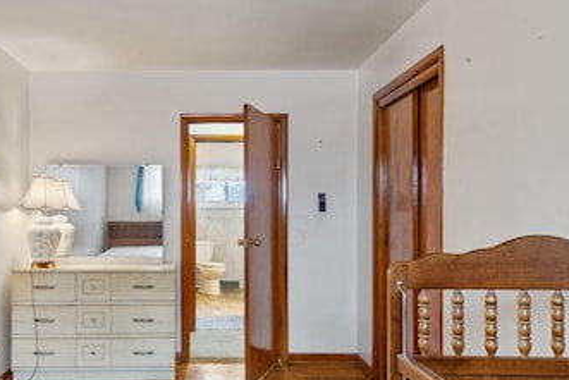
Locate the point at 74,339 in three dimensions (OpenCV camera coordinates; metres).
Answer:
(-1.42, 1.01, 3.09)

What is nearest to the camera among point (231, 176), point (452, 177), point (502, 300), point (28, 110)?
point (502, 300)

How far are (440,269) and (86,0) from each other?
7.12 feet

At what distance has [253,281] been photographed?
336 cm

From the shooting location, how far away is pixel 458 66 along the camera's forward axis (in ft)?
8.20

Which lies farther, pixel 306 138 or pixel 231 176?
pixel 231 176

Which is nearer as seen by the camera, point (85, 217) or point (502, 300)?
point (502, 300)

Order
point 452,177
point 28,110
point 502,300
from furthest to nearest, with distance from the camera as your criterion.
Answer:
point 28,110, point 452,177, point 502,300

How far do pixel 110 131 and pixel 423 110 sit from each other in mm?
2205

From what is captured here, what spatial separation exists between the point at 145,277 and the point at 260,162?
113cm

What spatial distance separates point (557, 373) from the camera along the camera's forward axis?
4.24 feet

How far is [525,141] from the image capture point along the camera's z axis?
2.04m

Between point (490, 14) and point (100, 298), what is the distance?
2.66m

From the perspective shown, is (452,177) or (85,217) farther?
(85,217)

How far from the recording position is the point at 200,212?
704cm

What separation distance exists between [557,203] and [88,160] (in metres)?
3.03

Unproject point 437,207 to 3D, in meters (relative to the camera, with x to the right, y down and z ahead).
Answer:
(0.76, 0.10, 2.75)

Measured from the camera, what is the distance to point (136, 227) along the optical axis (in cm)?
369

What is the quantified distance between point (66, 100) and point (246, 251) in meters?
1.83

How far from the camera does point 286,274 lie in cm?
383

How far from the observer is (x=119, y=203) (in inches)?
144

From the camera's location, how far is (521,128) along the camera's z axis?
2.06 metres

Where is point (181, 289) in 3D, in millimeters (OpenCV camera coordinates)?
(-816, 779, 3735)
